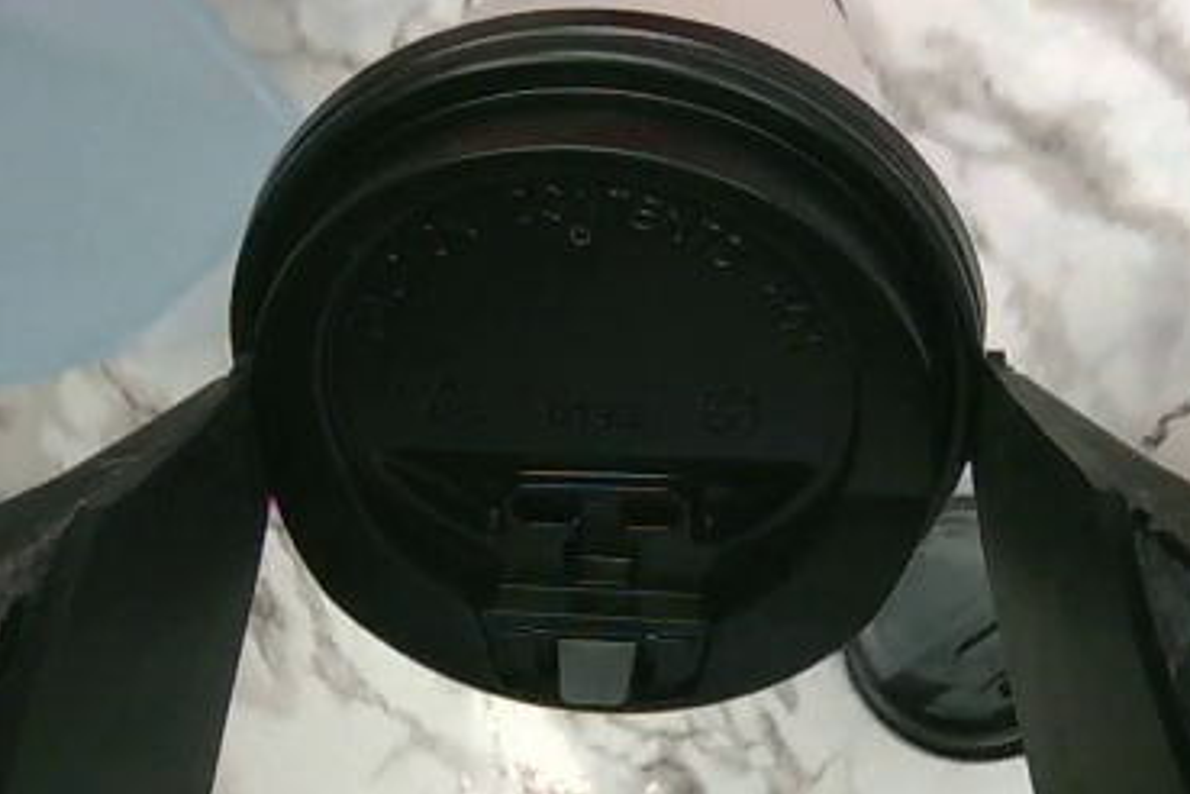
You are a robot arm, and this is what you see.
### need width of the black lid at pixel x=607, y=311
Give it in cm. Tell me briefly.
I'd estimate 8.1 centimeters.

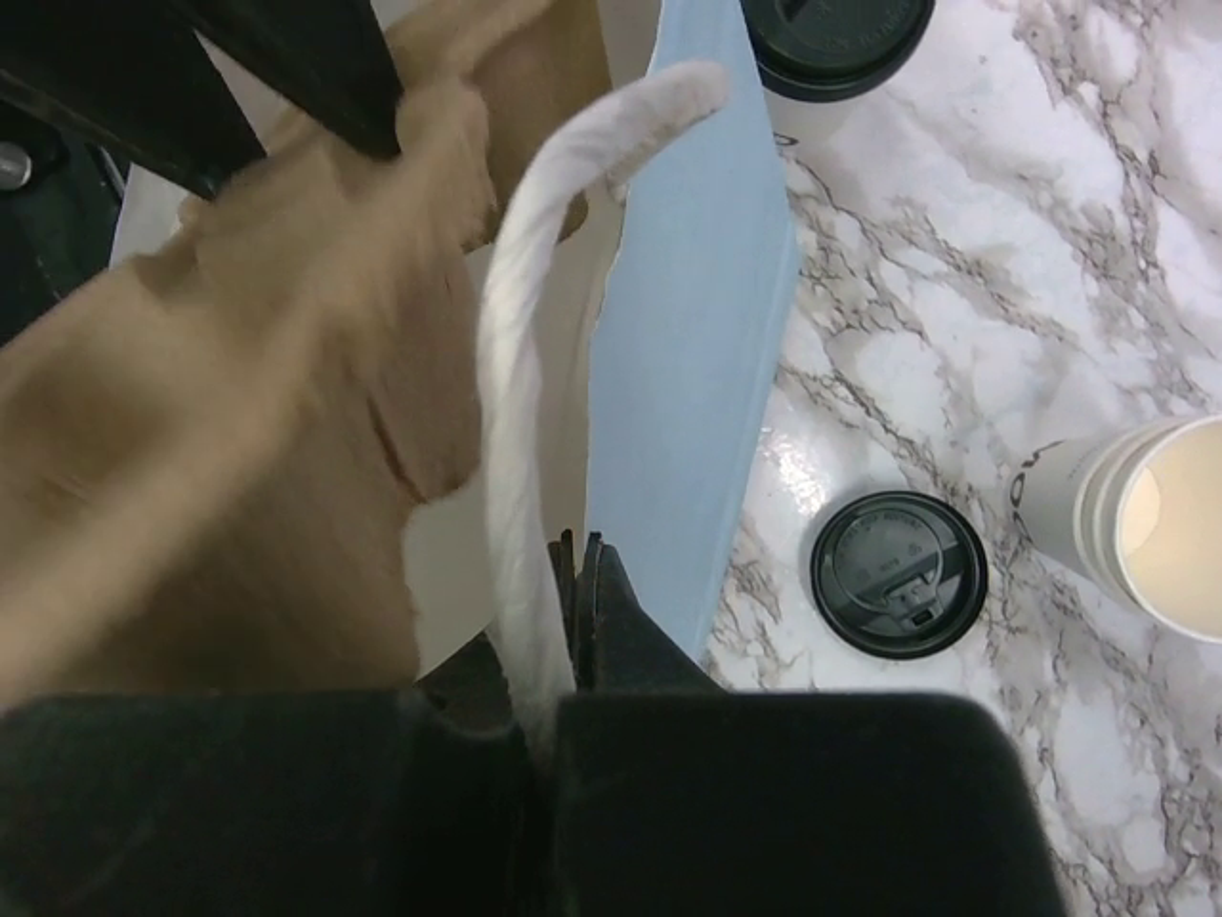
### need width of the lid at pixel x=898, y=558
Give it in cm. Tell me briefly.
I'd estimate 9.2 centimeters.

